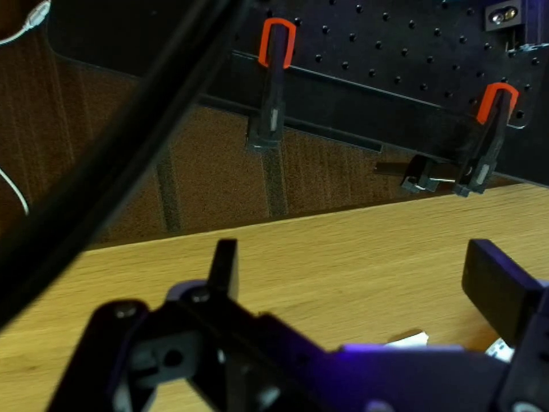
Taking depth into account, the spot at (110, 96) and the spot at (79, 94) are 84 mm apart.
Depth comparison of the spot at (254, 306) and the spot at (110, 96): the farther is the spot at (110, 96).
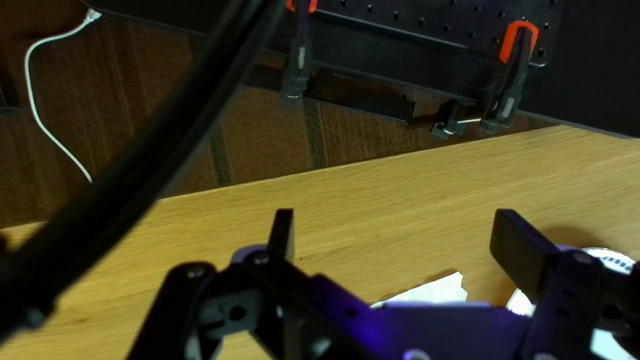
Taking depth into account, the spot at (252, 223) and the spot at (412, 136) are 1006 mm apart.
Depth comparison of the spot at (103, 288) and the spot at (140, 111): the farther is the spot at (140, 111).
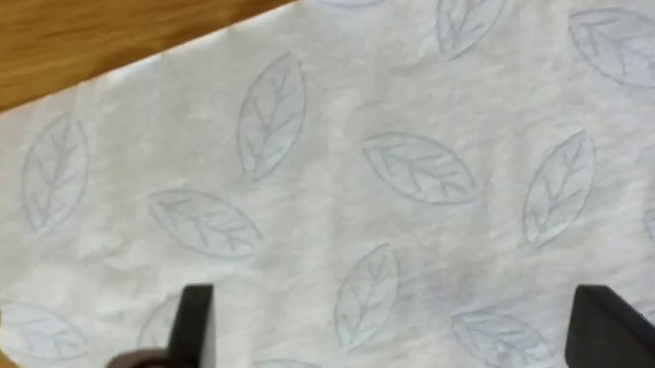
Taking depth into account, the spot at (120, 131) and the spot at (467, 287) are 124 mm apart.
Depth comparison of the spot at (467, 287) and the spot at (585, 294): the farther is the spot at (467, 287).
